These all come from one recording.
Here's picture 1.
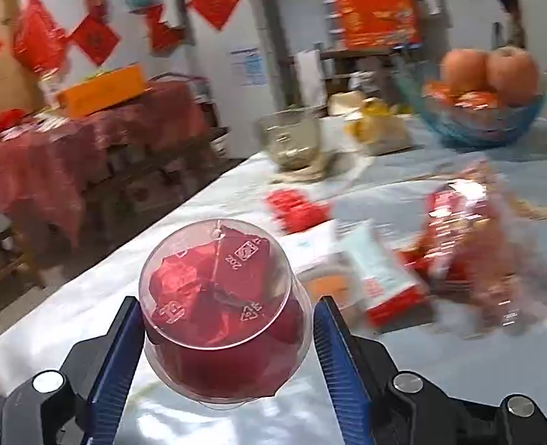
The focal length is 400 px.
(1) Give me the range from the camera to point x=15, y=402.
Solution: 63 mm
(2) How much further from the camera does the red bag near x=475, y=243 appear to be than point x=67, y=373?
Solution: 181 mm
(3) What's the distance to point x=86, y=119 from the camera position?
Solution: 1513 mm
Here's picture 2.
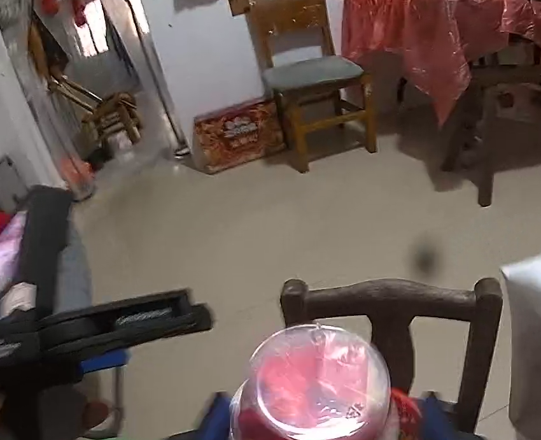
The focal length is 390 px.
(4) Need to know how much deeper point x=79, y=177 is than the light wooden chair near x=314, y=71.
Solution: 663 mm
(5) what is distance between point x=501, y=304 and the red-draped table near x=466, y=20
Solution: 1116 mm
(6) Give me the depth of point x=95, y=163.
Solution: 2797 mm
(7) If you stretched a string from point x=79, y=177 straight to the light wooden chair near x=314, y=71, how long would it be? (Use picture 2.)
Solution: 1562 mm
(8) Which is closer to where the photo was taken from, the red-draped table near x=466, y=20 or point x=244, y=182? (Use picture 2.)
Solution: the red-draped table near x=466, y=20
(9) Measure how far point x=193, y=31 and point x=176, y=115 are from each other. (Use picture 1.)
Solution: 1163 mm
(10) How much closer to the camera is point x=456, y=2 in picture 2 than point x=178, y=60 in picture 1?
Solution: 1941 mm
